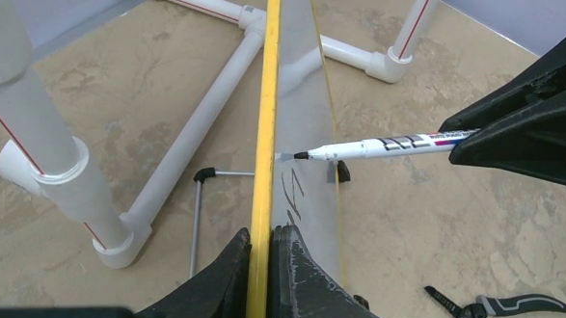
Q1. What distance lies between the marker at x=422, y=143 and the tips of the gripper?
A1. 101 millimeters

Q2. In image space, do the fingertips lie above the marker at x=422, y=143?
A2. no

